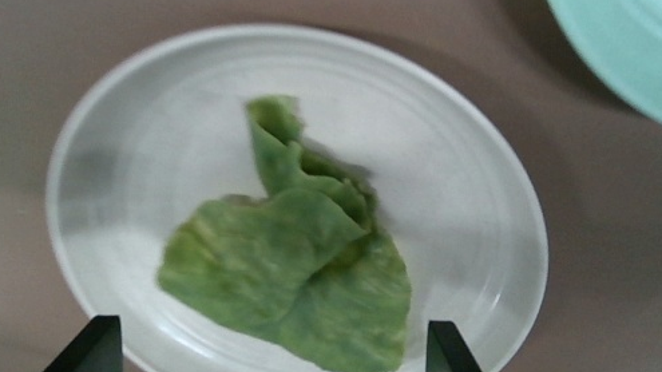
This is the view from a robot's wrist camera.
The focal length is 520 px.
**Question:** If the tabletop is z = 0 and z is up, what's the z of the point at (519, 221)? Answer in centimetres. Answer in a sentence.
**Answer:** Relative to the tabletop, the height of the point at (519, 221) is 1.6 cm.

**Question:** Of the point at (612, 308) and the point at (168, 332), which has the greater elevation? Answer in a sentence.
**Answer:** Of the point at (612, 308) and the point at (168, 332), the point at (168, 332) is higher.

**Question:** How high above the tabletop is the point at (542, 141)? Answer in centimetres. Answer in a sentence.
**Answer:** The point at (542, 141) is 0.0 cm above the tabletop.

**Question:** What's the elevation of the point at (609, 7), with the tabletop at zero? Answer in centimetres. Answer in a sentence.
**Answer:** The point at (609, 7) is 1.9 cm above the tabletop.

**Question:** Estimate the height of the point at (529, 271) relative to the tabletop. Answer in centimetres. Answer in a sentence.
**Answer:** Measured up from the tabletop, the point at (529, 271) is at 2.1 cm.

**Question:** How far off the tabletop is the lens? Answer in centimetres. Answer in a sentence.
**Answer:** The camera is 17.3 cm above the tabletop.

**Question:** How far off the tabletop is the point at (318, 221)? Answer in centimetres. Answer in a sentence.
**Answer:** The point at (318, 221) is 2.5 cm above the tabletop.

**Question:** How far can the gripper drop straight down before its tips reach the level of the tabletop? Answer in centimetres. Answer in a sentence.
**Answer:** To bring its tips level with the tabletop, the hand must descend 7.1 cm.

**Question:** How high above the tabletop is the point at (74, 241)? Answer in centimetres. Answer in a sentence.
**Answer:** Measured up from the tabletop, the point at (74, 241) is at 2.7 cm.

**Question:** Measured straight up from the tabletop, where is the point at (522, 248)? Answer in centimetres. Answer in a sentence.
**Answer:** The point at (522, 248) is 1.7 cm above the tabletop.

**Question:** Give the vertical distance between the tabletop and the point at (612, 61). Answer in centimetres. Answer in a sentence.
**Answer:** The point at (612, 61) is 2.4 cm above the tabletop.

